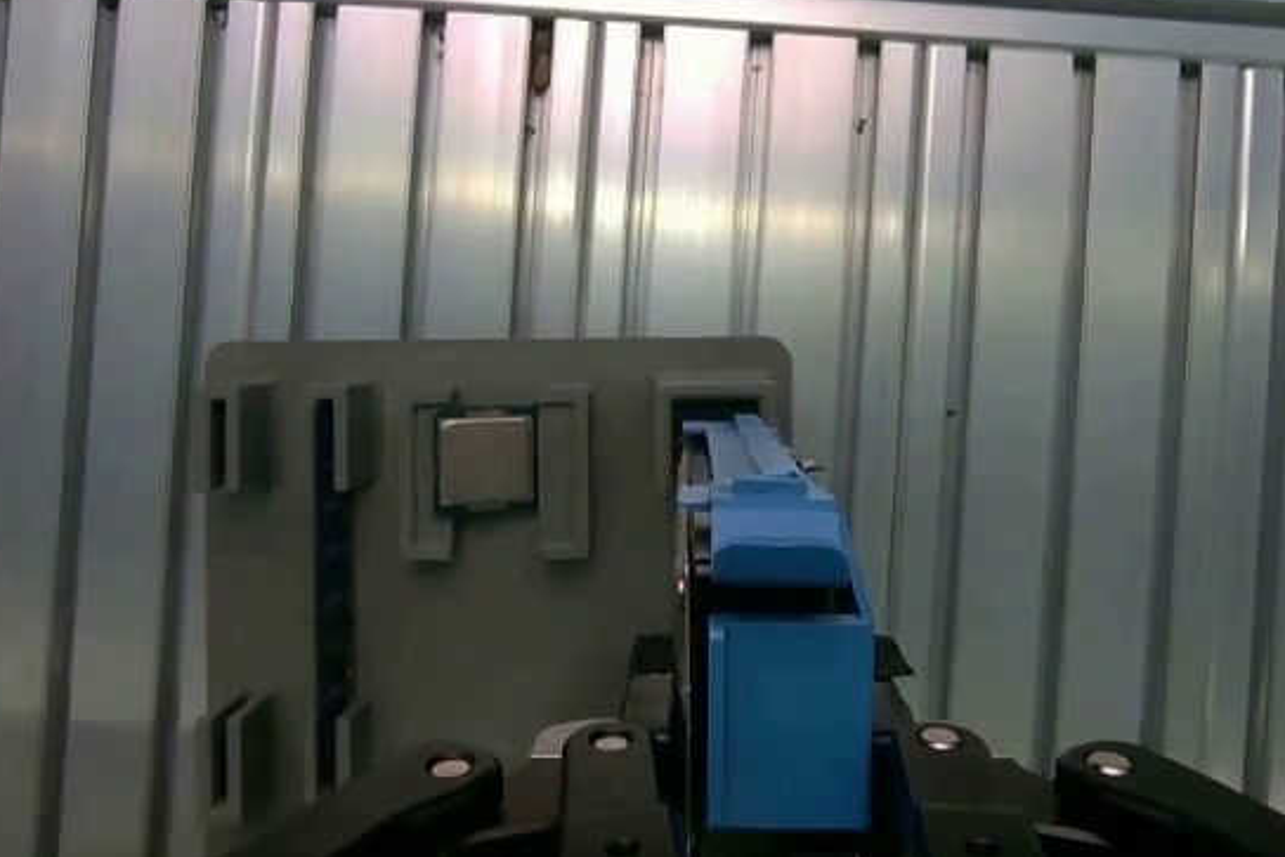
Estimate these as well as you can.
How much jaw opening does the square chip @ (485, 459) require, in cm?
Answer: 3.3
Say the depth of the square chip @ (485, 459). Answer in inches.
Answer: 12.7
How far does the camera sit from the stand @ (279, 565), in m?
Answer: 0.328
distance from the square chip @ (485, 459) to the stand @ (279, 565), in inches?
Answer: 3.3
